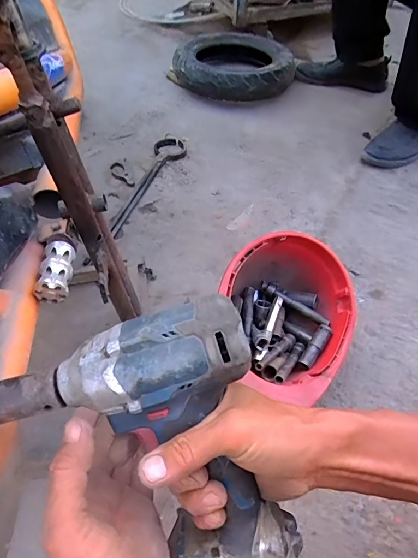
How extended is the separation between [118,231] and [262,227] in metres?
0.315

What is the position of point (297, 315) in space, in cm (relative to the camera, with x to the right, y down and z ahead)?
(14.9, 6.2, 65.8)

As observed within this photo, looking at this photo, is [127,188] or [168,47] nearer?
[127,188]

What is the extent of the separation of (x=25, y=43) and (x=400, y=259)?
2.401ft

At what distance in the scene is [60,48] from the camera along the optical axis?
67.6cm

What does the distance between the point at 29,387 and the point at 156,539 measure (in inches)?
5.52

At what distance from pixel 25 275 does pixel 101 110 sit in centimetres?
84.7

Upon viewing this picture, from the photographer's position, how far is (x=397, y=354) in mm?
673

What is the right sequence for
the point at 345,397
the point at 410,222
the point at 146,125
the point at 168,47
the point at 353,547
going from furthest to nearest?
the point at 168,47
the point at 146,125
the point at 410,222
the point at 345,397
the point at 353,547

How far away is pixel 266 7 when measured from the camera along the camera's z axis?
1.186m

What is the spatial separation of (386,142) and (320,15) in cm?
53.9

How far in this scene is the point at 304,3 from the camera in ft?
4.107

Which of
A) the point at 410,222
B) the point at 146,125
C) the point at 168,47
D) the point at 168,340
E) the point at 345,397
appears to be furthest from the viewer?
the point at 168,47

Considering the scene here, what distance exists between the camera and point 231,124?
1043 mm

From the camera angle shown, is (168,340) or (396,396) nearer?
(168,340)

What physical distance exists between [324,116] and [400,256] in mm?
479

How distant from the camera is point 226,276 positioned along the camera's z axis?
571 mm

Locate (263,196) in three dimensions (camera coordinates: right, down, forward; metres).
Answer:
(0.128, -0.192, 0.903)

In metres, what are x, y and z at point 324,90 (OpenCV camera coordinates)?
(0.348, -0.566, 1.168)

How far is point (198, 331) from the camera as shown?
9.64 inches

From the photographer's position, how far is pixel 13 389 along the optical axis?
26.1cm

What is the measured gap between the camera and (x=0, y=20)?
0.277 meters

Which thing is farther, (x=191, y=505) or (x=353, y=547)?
(x=353, y=547)
